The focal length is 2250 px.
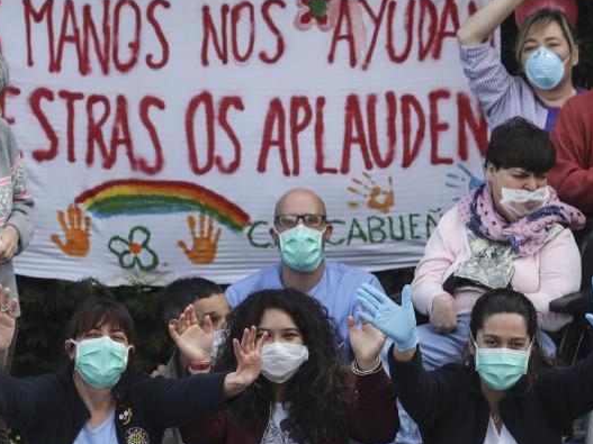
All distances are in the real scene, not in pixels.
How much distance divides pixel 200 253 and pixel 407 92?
3.68 feet

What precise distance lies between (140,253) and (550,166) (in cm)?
219

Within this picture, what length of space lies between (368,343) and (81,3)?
2.90m

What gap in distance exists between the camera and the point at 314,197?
8.28 metres

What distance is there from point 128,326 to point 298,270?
1124 mm

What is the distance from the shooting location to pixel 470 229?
8.26 m

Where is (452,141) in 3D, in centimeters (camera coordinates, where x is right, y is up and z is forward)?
(67, 35, 969)

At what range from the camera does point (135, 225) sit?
9618 mm

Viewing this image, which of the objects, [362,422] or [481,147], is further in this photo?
[481,147]

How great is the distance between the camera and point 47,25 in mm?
9566

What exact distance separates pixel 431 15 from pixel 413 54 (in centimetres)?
18

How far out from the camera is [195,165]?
379 inches

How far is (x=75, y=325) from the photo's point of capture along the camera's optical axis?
7.22 meters

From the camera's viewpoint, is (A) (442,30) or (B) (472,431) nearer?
(B) (472,431)

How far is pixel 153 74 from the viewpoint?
960cm

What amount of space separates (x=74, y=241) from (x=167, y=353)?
24.5 inches

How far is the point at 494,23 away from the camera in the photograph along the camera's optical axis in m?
9.06

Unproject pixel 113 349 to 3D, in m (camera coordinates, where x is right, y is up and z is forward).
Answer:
(-0.58, -0.40, 7.11)

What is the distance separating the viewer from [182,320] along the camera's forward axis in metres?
7.34

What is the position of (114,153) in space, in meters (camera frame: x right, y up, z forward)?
(-0.78, 0.29, 9.60)
